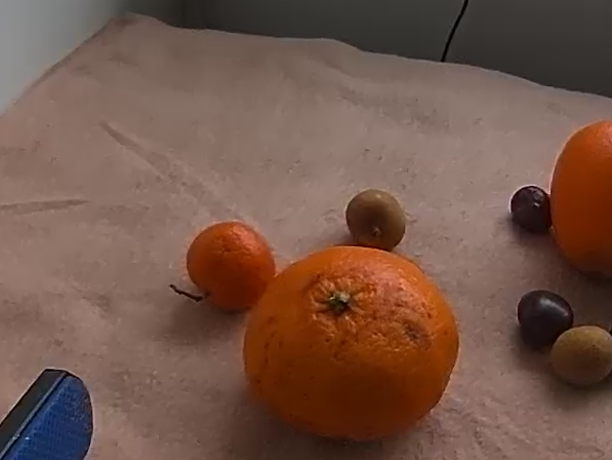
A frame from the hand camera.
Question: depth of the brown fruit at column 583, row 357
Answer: 23.3 cm

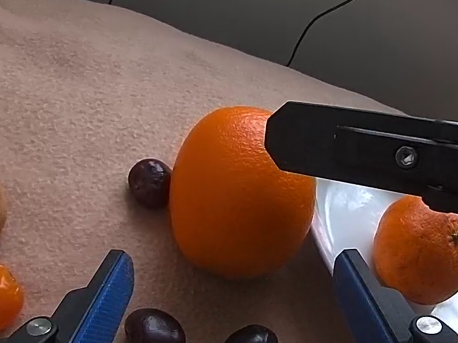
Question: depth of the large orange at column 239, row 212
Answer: 13.1 cm

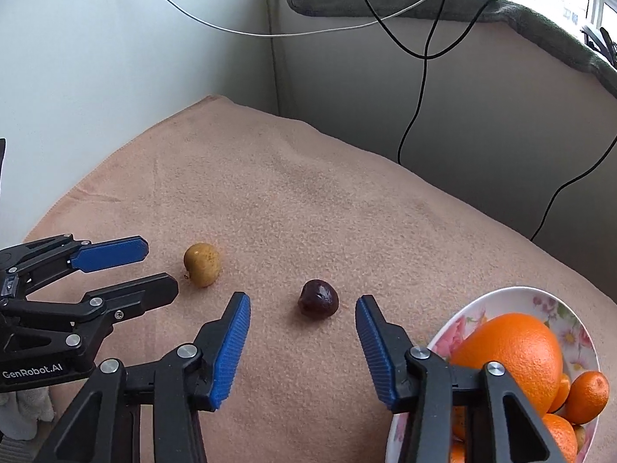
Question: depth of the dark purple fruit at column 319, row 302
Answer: 15.5 cm

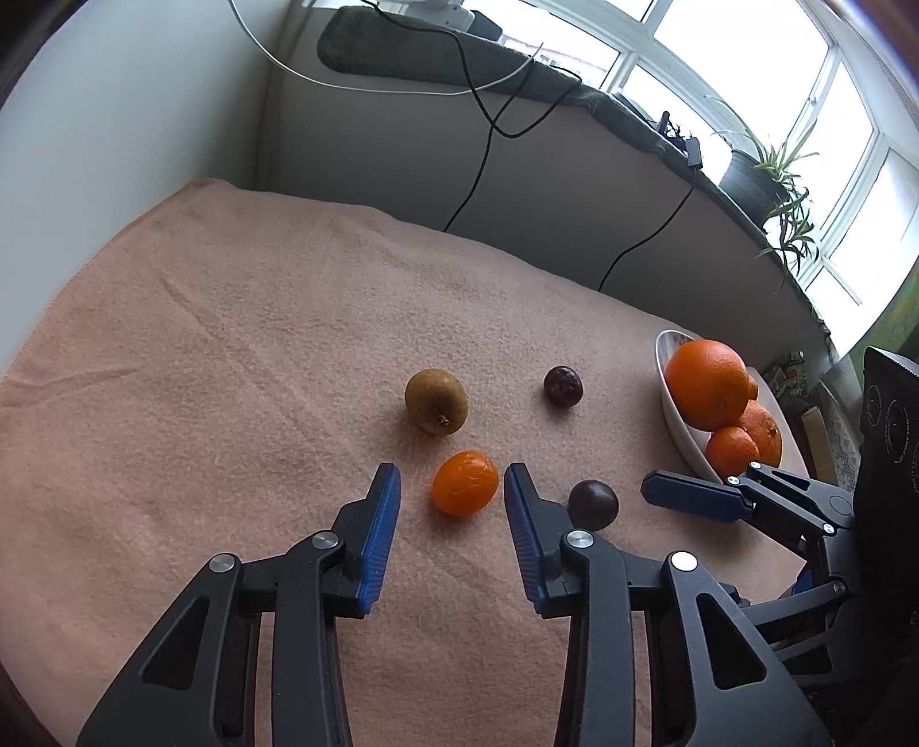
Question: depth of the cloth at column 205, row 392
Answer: 12.7 cm

